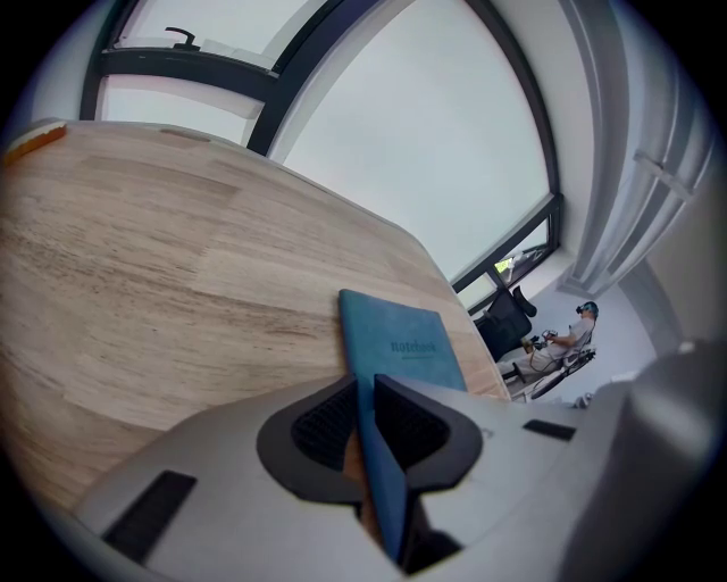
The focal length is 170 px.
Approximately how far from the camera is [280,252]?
0.14 m

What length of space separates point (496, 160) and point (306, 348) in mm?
1248

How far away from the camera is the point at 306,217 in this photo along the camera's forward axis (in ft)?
0.69

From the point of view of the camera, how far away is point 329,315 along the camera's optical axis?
0.448 ft

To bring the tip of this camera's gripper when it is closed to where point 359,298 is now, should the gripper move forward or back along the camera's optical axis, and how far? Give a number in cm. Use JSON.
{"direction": "forward", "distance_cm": 4.5}

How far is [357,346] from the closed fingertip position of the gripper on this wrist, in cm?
2.1

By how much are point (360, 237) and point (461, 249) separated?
1232 millimetres

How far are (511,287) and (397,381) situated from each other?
7.841ft

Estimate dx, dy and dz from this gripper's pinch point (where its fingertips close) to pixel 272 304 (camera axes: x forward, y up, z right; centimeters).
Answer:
(0.1, 4.5, -7.1)

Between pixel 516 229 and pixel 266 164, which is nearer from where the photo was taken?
pixel 266 164

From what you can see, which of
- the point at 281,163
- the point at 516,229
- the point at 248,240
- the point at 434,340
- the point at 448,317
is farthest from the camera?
the point at 516,229

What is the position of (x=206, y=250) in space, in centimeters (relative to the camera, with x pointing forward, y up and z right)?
(9.8, 3.0, -11.5)

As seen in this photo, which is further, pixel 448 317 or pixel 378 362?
pixel 448 317

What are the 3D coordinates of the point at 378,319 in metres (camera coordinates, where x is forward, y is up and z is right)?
(0.152, -0.025, 0.014)

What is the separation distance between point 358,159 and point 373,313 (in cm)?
75.1

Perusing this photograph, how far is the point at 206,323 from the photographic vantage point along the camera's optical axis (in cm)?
7.6

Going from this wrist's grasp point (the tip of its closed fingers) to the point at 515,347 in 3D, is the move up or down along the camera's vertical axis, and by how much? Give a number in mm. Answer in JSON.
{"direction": "down", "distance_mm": 475}

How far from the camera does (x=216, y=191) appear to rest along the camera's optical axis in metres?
0.14

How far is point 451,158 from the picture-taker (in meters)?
0.67

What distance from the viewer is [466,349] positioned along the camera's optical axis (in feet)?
0.85

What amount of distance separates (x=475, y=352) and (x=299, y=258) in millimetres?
329

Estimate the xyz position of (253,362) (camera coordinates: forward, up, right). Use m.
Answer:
(0.082, -0.039, -0.060)

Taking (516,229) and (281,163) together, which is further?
(516,229)

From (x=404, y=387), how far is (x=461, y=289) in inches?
64.99

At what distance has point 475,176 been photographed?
0.75 meters

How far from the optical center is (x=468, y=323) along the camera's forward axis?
35.5 cm

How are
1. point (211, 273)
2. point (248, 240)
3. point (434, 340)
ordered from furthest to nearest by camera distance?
point (434, 340), point (248, 240), point (211, 273)
